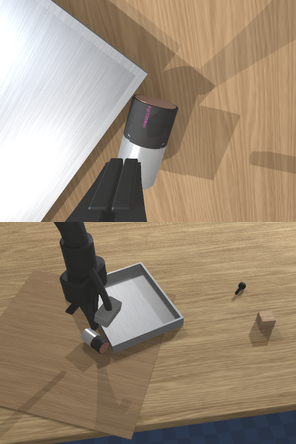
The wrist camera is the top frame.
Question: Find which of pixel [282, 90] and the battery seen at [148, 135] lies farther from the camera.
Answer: pixel [282, 90]

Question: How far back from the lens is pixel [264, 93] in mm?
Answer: approximately 130mm

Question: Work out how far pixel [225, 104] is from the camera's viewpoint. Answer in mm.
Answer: approximately 133mm

